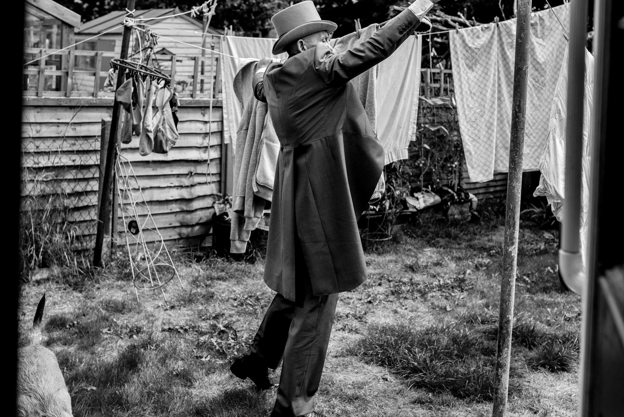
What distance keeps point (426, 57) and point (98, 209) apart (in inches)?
220

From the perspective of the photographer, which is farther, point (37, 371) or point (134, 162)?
point (134, 162)

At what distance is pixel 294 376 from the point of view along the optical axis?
11.3 ft

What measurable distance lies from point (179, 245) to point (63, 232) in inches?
46.8

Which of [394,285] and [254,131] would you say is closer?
[254,131]

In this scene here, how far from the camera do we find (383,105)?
6.51 metres

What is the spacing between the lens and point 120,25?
5534 mm

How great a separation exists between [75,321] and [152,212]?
2.11m

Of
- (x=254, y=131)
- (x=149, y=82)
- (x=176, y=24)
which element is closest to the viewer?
(x=254, y=131)

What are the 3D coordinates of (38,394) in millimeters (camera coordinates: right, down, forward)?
(-1078, 733, 2787)

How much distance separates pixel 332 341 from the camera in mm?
4791

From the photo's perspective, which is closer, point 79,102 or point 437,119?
point 79,102

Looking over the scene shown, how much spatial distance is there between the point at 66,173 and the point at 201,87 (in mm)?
3198

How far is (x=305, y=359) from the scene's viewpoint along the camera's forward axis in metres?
3.45

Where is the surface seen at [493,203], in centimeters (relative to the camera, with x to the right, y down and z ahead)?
(247, -7, 963)

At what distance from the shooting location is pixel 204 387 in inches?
156

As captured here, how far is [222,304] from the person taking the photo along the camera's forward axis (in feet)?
18.1

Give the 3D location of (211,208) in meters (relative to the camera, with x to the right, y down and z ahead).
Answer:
(-1.05, -0.01, 7.35)

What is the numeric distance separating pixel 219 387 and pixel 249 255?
2942 millimetres

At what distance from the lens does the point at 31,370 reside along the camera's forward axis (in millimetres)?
2946

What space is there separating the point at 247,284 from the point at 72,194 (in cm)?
185

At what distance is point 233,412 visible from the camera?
362 centimetres

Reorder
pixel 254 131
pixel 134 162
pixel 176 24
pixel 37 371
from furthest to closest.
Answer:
1. pixel 176 24
2. pixel 134 162
3. pixel 254 131
4. pixel 37 371
